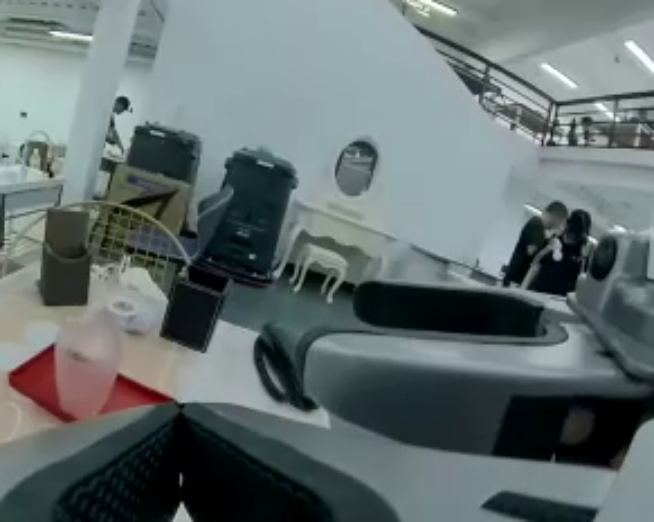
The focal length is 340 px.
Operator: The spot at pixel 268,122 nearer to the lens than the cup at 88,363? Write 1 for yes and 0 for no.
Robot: 0
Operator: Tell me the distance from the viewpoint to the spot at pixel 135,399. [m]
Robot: ~0.368 meters
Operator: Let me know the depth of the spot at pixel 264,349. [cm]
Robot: ~60.4 centimeters
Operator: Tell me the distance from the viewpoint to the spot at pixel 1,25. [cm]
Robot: ~266.8 centimeters
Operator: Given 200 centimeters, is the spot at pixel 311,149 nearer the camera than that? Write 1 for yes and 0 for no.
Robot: 0
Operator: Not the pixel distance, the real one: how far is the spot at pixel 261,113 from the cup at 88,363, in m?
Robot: ~3.118 meters
